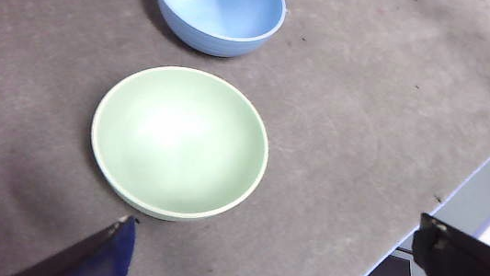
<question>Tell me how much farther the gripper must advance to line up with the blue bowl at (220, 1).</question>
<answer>397 mm.</answer>
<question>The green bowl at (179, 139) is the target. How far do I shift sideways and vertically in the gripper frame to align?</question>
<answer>88 mm to the left, 56 mm down.</answer>
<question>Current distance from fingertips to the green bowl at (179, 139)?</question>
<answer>262 mm.</answer>
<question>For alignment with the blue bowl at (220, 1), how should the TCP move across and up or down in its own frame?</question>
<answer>66 mm to the left, 58 mm up.</answer>
